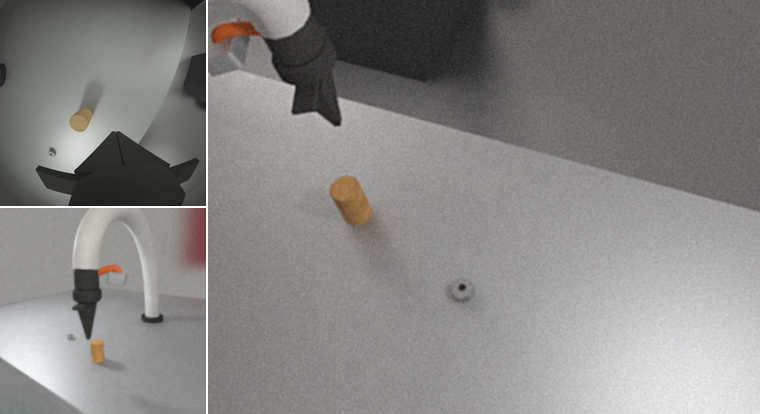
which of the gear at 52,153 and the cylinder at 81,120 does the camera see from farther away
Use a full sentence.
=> From the camera's viewpoint, the farther of the gear at 52,153 and the cylinder at 81,120 is the gear.
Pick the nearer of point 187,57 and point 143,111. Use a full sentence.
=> Of point 187,57 and point 143,111, the shallower in depth is point 143,111.
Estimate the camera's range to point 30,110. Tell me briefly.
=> The distance between the lens and point 30,110 is 23.8 centimetres.
